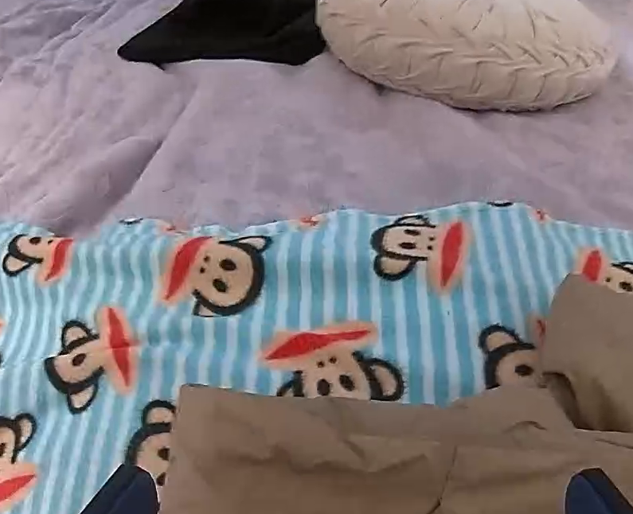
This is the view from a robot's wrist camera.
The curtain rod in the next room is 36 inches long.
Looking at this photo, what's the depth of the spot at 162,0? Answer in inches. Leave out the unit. 33.4
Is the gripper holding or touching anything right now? The jaws look open with nothing gripped between them, though they are right by the tan cloth.
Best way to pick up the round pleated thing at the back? Pinch a fold of its fabric and lift
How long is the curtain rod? 36 inches
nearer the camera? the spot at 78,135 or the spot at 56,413 spot at 56,413
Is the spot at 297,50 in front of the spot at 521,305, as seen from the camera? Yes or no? No
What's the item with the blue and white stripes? A fleece blanket with cartoon monkeys
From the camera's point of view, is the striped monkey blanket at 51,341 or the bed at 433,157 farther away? bed
